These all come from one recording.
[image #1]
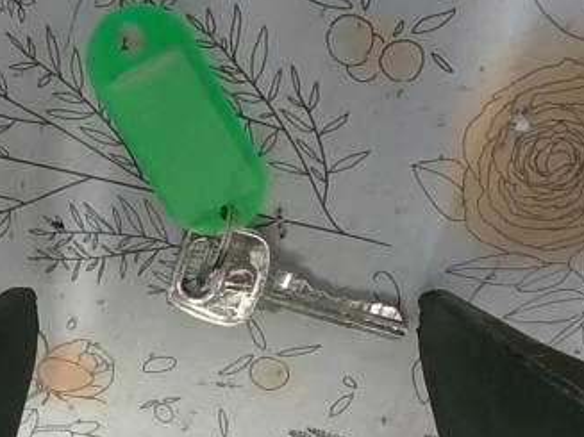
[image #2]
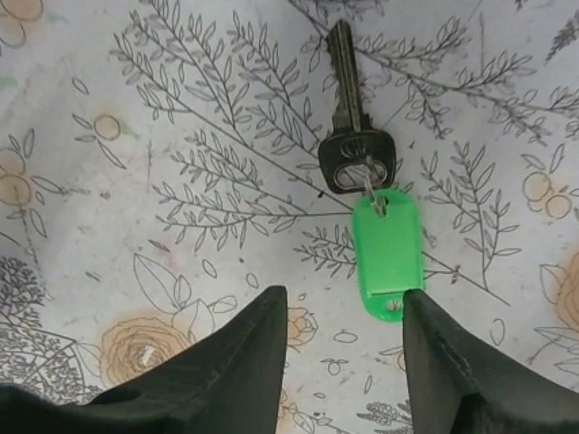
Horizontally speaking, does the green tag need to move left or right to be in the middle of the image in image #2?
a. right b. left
b

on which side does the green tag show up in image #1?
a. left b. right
a

